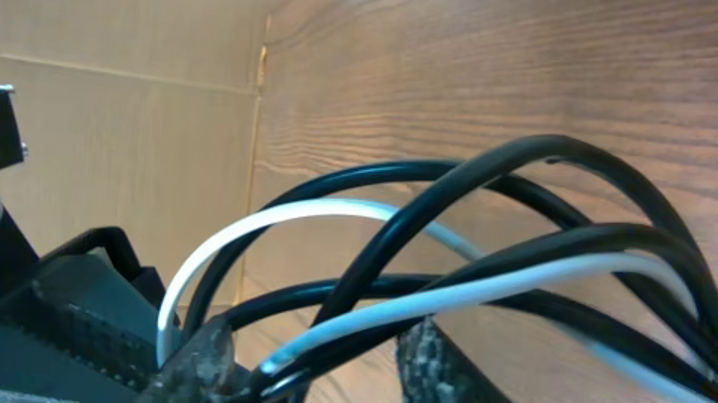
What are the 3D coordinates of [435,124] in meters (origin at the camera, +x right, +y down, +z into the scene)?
(0.068, -0.071, 0.453)

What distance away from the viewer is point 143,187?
77.2cm

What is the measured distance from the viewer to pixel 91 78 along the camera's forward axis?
2.314 feet

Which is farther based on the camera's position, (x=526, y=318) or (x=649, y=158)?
(x=526, y=318)

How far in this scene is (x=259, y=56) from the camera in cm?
84.2

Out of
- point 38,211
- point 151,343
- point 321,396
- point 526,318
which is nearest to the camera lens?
point 151,343

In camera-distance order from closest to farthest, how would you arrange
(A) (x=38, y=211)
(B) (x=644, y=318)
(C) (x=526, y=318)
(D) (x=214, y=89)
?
(B) (x=644, y=318), (C) (x=526, y=318), (A) (x=38, y=211), (D) (x=214, y=89)

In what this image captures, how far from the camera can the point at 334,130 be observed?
613mm

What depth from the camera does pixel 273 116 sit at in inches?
31.21

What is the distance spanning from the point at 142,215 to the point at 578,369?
677 mm

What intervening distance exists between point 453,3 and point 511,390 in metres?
0.32

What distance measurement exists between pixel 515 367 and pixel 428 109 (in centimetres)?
23.1

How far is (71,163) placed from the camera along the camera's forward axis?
70.8 cm

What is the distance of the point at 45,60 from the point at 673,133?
0.76 meters

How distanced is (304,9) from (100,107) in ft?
1.16

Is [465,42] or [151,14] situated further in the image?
[151,14]

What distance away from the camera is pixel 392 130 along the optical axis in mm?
509

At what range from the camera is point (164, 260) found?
0.81 meters

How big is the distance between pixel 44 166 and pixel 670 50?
2.505 ft

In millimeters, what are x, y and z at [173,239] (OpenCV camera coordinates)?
(-318, 66, 811)

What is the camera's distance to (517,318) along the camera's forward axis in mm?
368

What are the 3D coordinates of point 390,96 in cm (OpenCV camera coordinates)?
(3.2, -11.0, 51.6)

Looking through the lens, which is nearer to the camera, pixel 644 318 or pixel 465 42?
pixel 644 318
